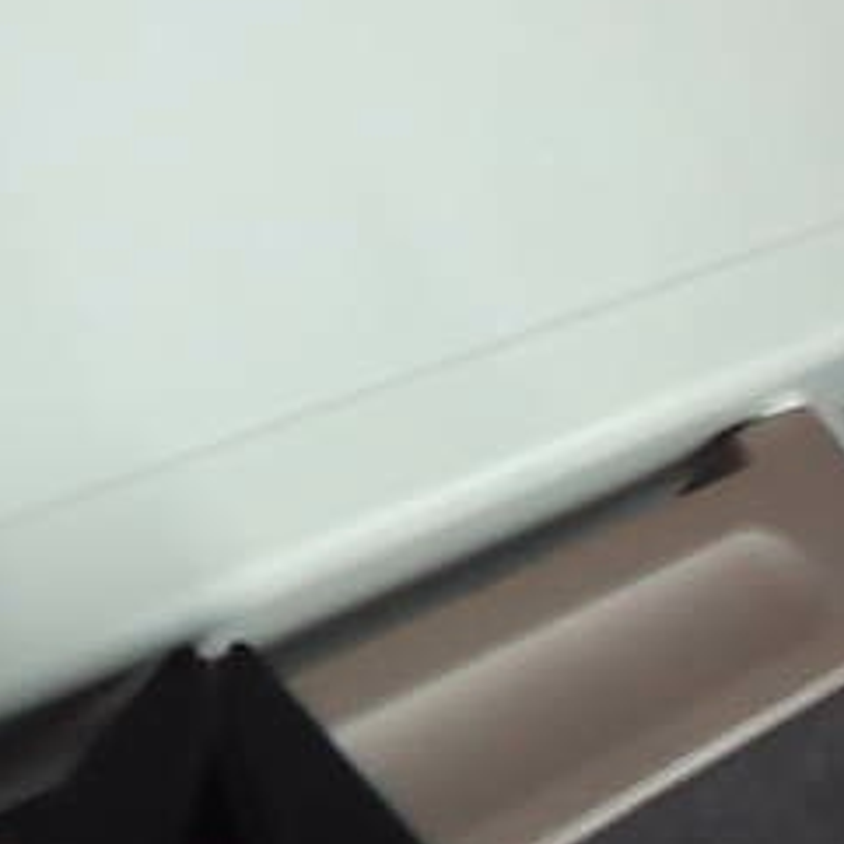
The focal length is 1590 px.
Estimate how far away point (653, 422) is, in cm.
14.8
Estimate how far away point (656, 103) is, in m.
0.170
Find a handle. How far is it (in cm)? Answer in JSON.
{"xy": [649, 635], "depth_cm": 14.9}
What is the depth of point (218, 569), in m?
0.127
